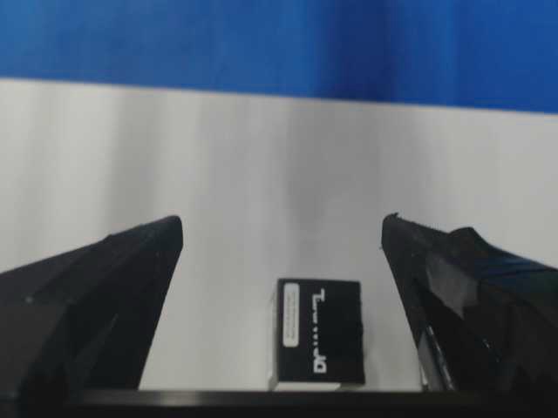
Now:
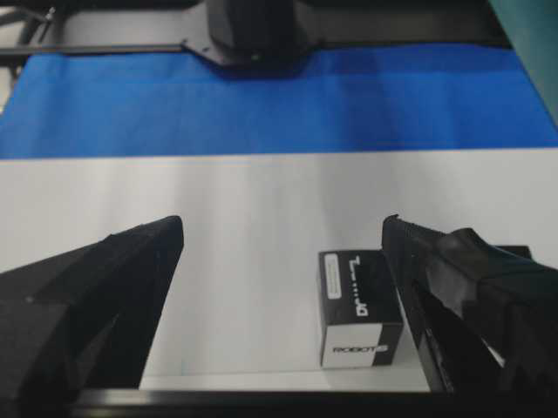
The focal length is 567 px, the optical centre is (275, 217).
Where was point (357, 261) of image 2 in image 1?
[321, 296]
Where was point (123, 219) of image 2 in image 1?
[47, 171]
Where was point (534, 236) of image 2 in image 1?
[521, 239]
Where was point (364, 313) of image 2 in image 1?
[322, 368]
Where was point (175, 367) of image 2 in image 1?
hidden
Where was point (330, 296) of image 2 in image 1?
[285, 342]
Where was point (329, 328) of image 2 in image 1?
[280, 385]
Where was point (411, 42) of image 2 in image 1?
out of view
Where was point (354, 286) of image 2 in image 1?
[314, 330]
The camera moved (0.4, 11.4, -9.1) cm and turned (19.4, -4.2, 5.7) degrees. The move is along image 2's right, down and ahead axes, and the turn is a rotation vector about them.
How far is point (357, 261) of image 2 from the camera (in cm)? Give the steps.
Same point in image 1: (321, 296)
Lens distortion: small
Without the rotation = (321, 296) rotated by (-19.4, 4.2, -5.7) degrees = (390, 504)
Shift in y = 504 - 261 = 243 px
Pixels from centre = 504 - 217 = 287 px
Depth = (focal length · move down - pixels from centre · move ahead) / shift = (567 · 11.4 - 287 · (-9.1)) / 243 = (6463.8 - (-2611.7)) / 243 = 9075.5 / 243 = 37.3 cm
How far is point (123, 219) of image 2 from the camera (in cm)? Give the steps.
Same point in image 1: (47, 171)
Lens distortion: small
Without the rotation = (47, 171) rotated by (-19.4, 4.2, -5.7) degrees = (93, 386)
Shift in y = 386 - 219 = 167 px
Pixels from centre = 386 - 217 = 169 px
Depth = (focal length · move down - pixels from centre · move ahead) / shift = (567 · 11.4 - 169 · (-9.1)) / 167 = (6463.8 - (-1537.9)) / 167 = 8001.7 / 167 = 47.9 cm
